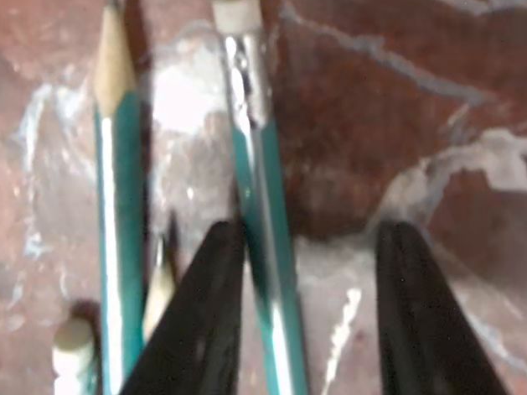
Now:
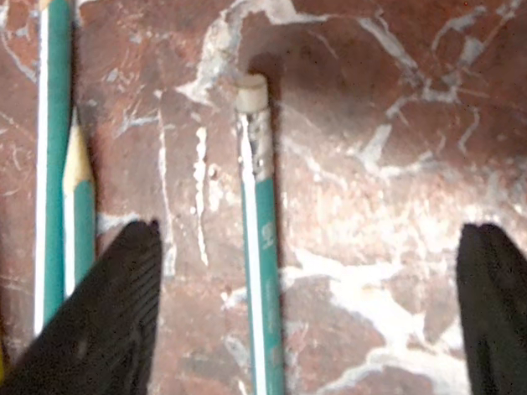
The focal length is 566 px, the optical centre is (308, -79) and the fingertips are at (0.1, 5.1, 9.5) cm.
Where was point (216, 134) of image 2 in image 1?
[374, 298]
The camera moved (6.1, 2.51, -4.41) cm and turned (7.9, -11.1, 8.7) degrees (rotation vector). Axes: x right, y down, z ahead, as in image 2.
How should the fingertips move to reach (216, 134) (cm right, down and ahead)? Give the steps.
Same point in image 1: (374, 298)
Lens distortion: small
Corrected for the turn = (374, 298) rotated by (-7.9, 11.1, -8.7) degrees = (578, 423)
Disparity in x = 578 - 216 = 362 px
Pixels from centre = 578 - 308 = 270 px
Depth = (focal length × move right - pixels from centre × move ahead) / disparity = (566 × 6.1 - 270 × (-4.41)) / 362 = (3452.6 - (-1190.7)) / 362 = 4643.3 / 362 = 12.8 cm
Right of the camera ≈ -2.1 cm
Down from the camera ≈ 4.5 cm
From the fingertips = (right, down, depth) - fingertips = (-2.1, 4.5, 12.8) - (0.1, 5.1, 9.5) = (-2.2, -0.6, 3.3) cm
Between the fingers? no
